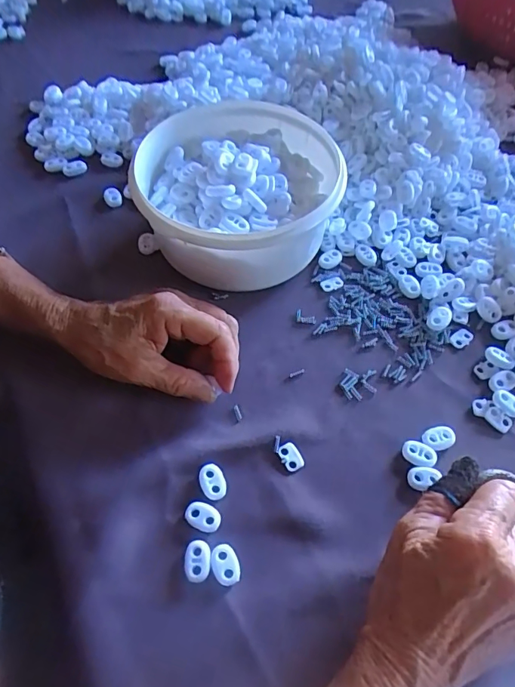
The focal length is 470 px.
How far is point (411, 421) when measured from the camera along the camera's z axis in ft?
1.079

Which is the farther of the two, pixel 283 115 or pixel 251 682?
pixel 283 115

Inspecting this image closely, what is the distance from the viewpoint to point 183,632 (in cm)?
26.5

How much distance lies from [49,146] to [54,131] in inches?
0.69

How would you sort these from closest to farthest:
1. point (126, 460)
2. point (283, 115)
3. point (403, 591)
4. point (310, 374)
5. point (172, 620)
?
1. point (403, 591)
2. point (172, 620)
3. point (126, 460)
4. point (310, 374)
5. point (283, 115)

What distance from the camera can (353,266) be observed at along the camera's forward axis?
1.326 feet

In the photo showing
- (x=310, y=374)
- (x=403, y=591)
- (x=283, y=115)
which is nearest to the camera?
(x=403, y=591)

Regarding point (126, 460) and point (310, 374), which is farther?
point (310, 374)

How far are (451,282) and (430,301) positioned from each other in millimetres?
24

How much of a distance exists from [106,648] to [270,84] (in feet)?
1.681

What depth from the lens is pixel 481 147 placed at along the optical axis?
0.450 m

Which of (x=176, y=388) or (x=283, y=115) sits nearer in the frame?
(x=176, y=388)

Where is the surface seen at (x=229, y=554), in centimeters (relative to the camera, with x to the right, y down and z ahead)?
(-1.7, 12.7, 28.2)

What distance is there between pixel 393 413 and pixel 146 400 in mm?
178

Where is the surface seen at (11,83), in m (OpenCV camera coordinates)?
(-0.277, -0.293, 0.528)

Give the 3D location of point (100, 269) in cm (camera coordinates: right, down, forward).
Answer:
(-13.4, -6.4, 40.0)

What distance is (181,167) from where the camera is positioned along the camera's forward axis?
1.261ft

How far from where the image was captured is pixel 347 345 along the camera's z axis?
0.364 meters

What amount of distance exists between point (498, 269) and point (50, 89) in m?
0.490

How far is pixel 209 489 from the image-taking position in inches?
11.86

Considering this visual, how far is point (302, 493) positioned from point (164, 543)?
0.091 m

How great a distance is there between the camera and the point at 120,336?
30.7 centimetres

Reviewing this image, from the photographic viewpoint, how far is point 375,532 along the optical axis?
0.293 meters
